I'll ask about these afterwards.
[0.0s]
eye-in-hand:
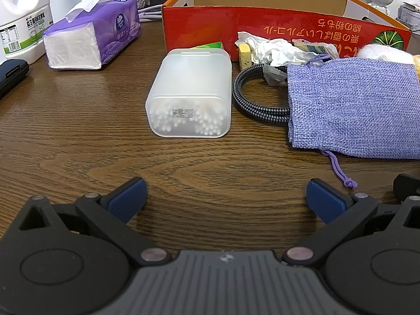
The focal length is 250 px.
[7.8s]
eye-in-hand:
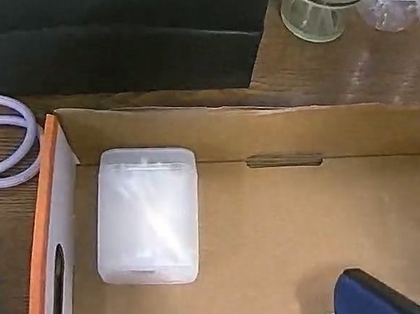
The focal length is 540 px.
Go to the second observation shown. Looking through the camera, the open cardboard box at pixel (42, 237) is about 29.1 centimeters away.
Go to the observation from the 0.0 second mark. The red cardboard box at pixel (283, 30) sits 27.2 centimeters from the camera.
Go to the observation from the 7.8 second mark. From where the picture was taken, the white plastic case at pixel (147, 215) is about 34.0 centimeters away.
